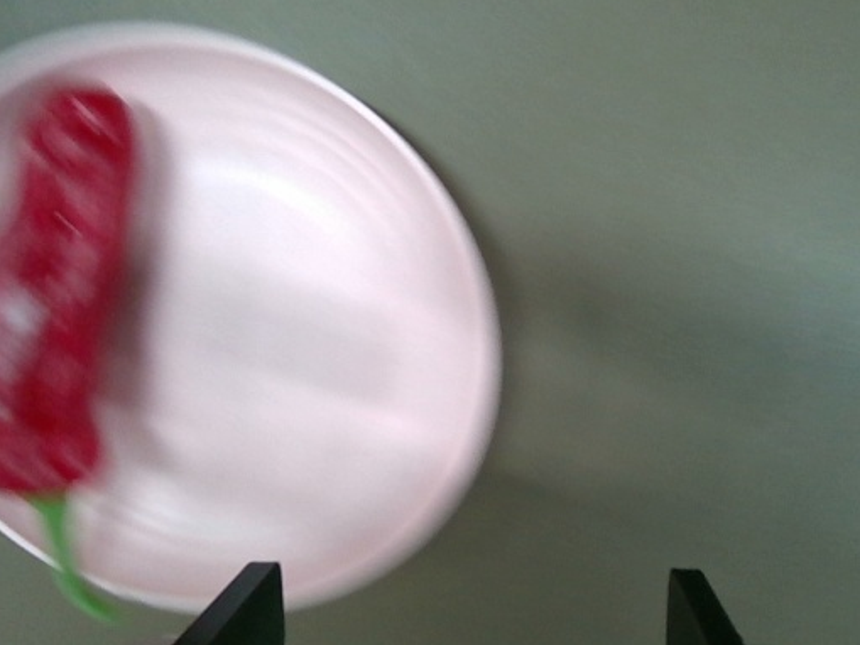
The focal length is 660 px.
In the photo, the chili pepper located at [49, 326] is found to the left of the gripper.
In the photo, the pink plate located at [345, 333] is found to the left of the gripper.
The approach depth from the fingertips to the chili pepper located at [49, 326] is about 4cm.
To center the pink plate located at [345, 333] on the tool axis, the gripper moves 5cm to the left and 6cm up.
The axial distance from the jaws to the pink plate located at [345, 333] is 8cm.
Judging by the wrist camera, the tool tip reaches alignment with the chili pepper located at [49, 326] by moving up.
